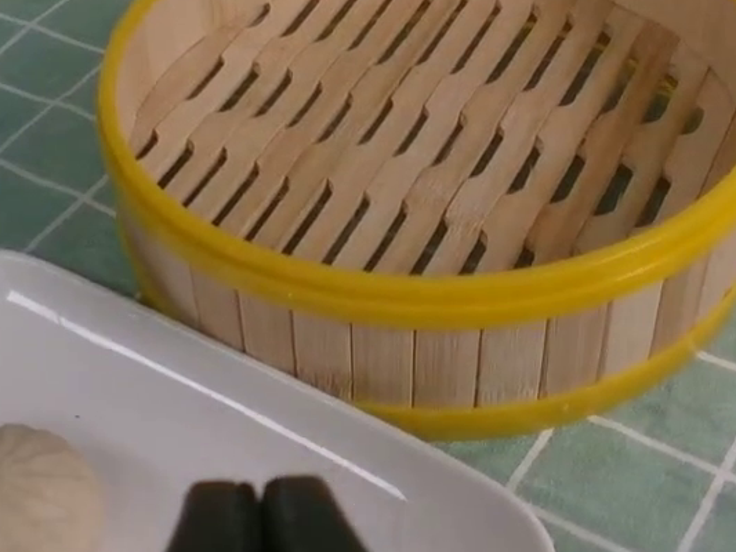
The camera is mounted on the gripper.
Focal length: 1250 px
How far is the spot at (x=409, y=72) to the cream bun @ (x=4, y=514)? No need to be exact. 23 centimetres
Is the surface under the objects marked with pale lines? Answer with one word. Yes
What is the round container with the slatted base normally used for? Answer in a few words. Steaming food such as buns
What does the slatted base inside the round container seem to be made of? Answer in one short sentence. It seems to be made of bamboo or wood.
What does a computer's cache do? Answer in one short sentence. It keeps frequently used data close at hand so it can be accessed faster.
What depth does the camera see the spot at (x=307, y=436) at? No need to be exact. 37 centimetres
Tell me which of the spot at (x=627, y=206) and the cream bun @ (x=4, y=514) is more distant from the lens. the spot at (x=627, y=206)
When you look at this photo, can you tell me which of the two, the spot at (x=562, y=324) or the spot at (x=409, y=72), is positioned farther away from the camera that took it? the spot at (x=409, y=72)
